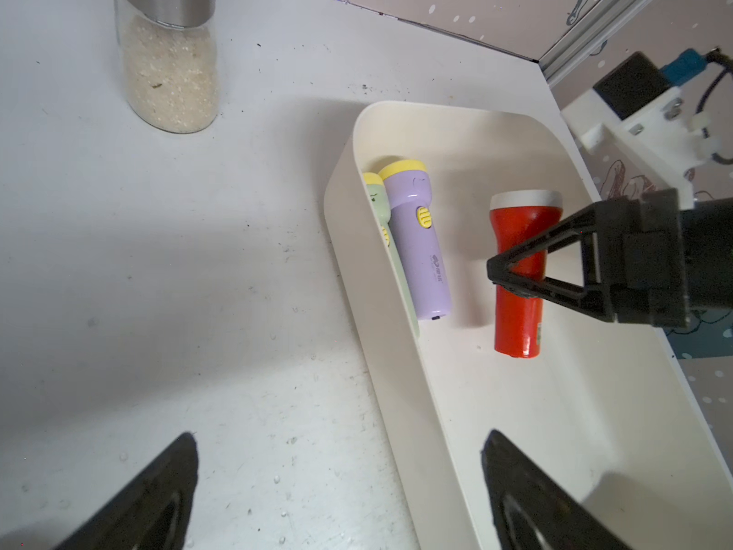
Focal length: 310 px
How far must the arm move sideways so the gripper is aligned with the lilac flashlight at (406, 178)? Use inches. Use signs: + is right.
2.1

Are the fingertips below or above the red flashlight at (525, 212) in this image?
below

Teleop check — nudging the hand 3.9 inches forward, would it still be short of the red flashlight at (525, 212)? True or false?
true

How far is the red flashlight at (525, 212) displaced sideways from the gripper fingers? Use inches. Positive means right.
5.4

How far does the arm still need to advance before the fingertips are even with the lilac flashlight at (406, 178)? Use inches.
7.4

